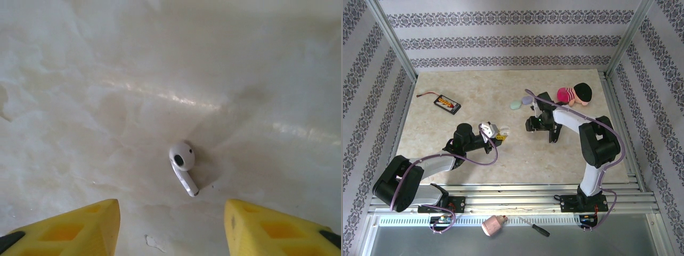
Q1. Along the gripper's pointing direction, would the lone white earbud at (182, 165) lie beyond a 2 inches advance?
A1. no

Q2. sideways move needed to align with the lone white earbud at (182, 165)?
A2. Something like 0.2 inches right.

